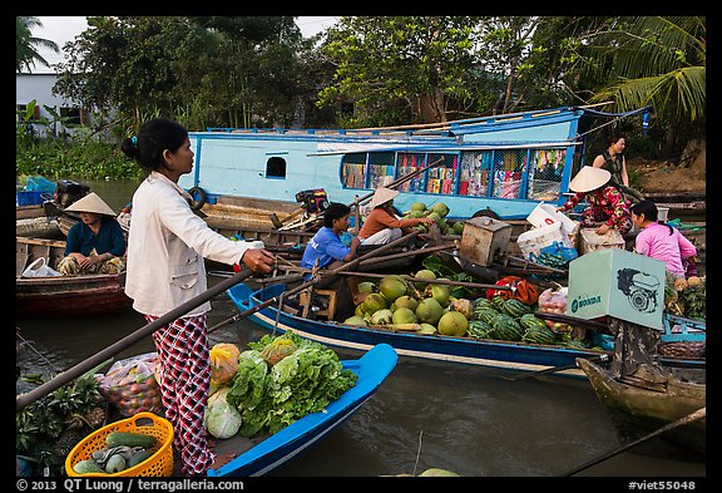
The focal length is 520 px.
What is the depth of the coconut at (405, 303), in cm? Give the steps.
Opposite edges: (393, 303), (417, 305)
Real size ≈ 29.1 cm
Apparent size = √((417 − 393)² + (305 − 303)²) = 24 px
Depth = focal length × real size / apparent size = 520 × 29.1 / 24 = 630.5 cm
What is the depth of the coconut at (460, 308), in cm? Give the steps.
Opposite edges: (451, 300), (472, 313)
Real size ≈ 29.1 cm
Apparent size = √((472 − 451)² + (313 − 300)²) = 25 px
Depth = focal length × real size / apparent size = 520 × 29.1 / 25 = 605.3 cm
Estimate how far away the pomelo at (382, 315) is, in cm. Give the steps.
Opposite edges: (370, 317), (392, 317)
Real size ≈ 25.2 cm
Apparent size = 392 − 370 = 22 px
Depth = focal length × real size / apparent size = 520 × 25.2 / 22 = 595.6 cm
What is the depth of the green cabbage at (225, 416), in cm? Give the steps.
Opposite edges: (223, 388), (223, 439)
Real size ≈ 35.0 cm
Apparent size = 439 − 388 = 51 px
Depth = focal length × real size / apparent size = 520 × 35.0 / 51 = 356.9 cm
